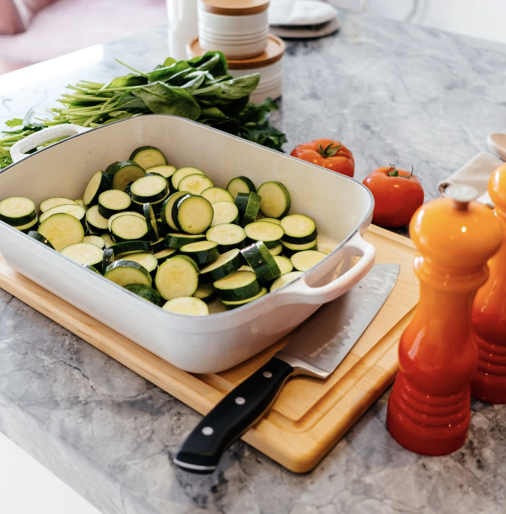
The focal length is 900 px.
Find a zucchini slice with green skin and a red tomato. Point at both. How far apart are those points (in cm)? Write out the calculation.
Zucchini slice with green skin: pixel (238, 286), depth ≈ 76.4 cm
Red tomato: pixel (327, 155), depth ≈ 100.2 cm
Difference across the image ≈ 16.8 cm
Depth difference = 100.2 - 76.4 = 23.8 cm
Straight-line distance = sqrt(difference across the image^2 + depth difference^2) = sqrt(16.8^2 + 23.8^2) = 29.1 cm
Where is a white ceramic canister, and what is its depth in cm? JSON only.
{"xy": [255, 66], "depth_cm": 114.3}
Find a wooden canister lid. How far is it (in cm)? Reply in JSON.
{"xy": [252, 62], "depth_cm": 113.6}
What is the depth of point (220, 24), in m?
1.117
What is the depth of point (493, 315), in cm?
69.1
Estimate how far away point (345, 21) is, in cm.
149.8
